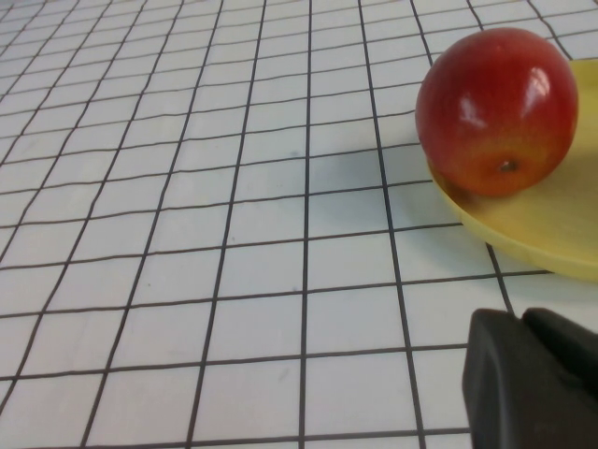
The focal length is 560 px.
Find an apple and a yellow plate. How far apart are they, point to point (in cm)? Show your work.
Apple: at (497, 105), depth ≈ 26.9 cm
Yellow plate: at (545, 224), depth ≈ 29.7 cm
Gap in the image plane ≈ 6.6 cm
Depth gap = 29.7 - 26.9 = 2.8 cm
Total distance = √(gap in the image plane² + depth gap²) = √(6.6² + 2.8²) = 7.2 cm
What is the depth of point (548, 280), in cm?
27.2
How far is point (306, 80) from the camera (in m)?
0.46
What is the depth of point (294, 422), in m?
0.24
